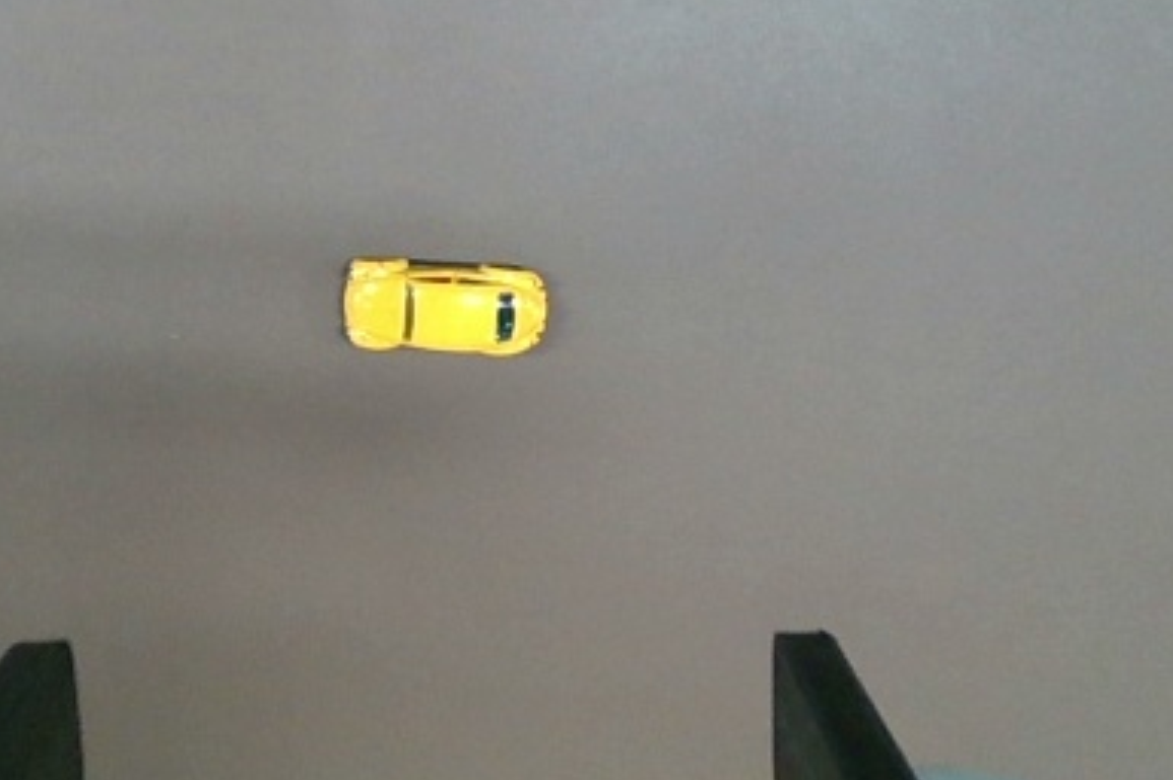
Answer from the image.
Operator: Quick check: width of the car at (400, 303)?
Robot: 4.3 cm
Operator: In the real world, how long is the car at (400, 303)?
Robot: 10.2 cm
